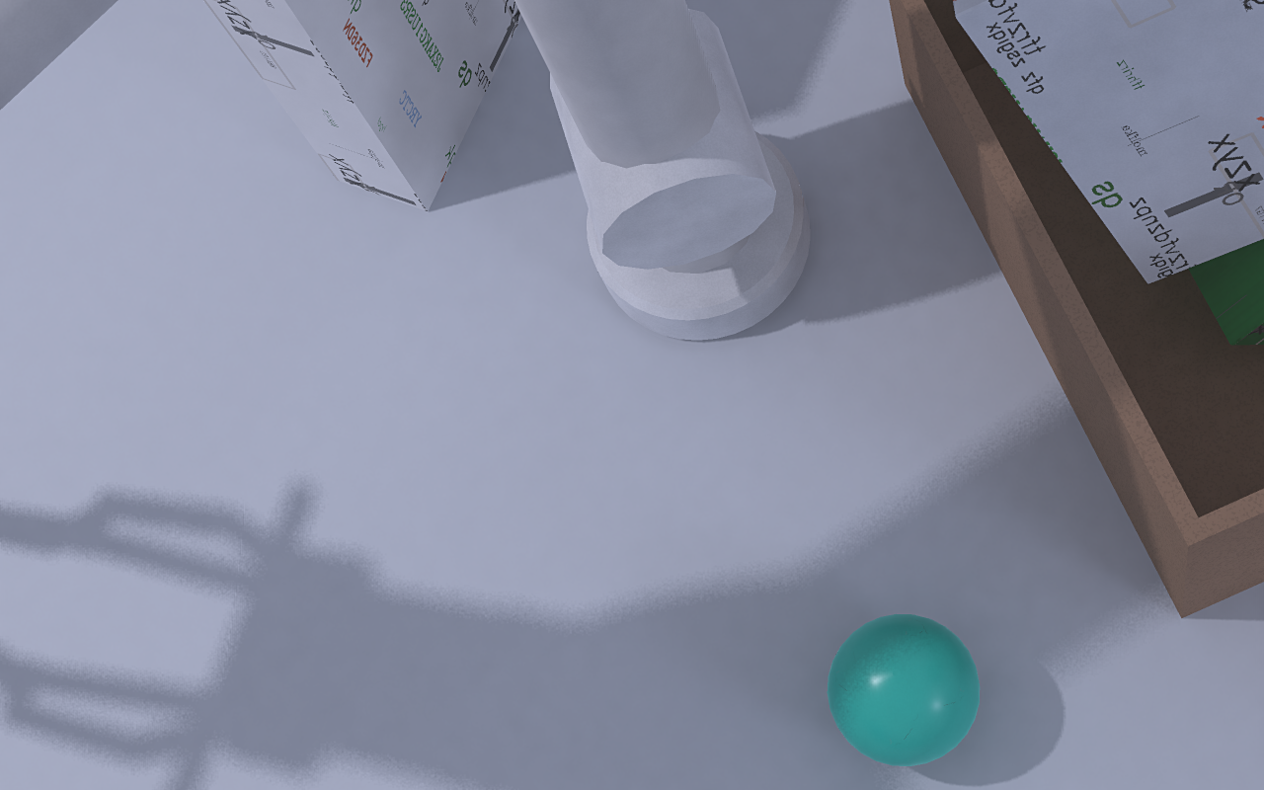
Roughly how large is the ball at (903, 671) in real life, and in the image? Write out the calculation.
Actual size ~ 6.5 cm
Edge pixels: (903, 614), (903, 765)
Size in pixels = 765 - 614 = 151 px
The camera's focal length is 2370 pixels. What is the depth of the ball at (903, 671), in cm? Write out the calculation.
Depth = focal length * actual size / size in pixels = 2370 * 6.5 / 151 = 102.0 cm
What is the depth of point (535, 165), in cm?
120.1
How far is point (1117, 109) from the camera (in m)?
0.94
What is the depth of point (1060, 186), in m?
1.14
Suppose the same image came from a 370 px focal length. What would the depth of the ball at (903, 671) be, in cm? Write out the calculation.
Depth = focal length * actual size / size in pixels = 370 * 6.5 / 151 = 15.9 cm
